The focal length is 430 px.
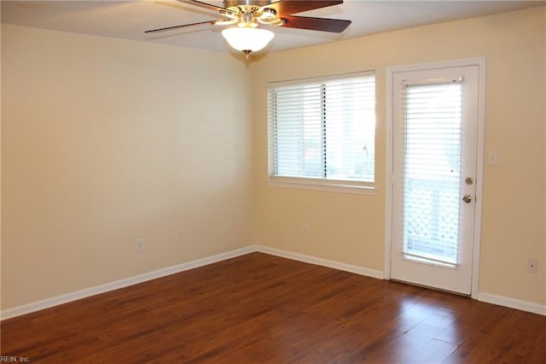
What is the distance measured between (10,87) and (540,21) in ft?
14.0

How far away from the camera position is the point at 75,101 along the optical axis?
393cm

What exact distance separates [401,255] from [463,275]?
0.61m

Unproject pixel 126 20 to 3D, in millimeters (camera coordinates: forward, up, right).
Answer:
(3545, 1314, -1196)

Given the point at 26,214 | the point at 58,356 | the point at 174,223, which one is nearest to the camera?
the point at 58,356

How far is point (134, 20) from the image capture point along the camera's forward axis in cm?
355

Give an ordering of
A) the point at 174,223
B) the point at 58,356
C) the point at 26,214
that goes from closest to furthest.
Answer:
the point at 58,356 → the point at 26,214 → the point at 174,223

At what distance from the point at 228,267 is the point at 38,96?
2.58 meters

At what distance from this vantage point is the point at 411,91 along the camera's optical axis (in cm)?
411

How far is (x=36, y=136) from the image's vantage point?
3.71 metres

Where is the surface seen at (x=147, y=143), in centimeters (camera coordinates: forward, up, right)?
(447, 39, -130)

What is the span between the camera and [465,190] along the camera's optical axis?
384 cm

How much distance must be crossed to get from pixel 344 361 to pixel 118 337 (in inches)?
65.6

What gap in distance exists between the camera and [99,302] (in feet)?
13.0

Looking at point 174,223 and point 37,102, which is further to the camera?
point 174,223

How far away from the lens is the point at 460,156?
385 centimetres

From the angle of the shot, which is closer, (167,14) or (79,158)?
(167,14)

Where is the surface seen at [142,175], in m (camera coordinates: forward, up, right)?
(4.45, 0.07, -1.34)

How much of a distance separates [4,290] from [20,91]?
1653 mm

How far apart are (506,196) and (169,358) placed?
295 centimetres

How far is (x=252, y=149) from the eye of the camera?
5.55 metres

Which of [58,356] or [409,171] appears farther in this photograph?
[409,171]

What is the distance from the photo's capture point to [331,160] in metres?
4.87
